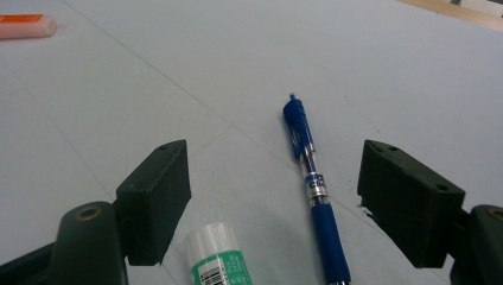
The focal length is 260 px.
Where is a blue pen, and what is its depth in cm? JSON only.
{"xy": [325, 238], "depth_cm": 13.2}
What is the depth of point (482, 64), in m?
0.244
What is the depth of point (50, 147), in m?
0.180
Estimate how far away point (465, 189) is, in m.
0.161
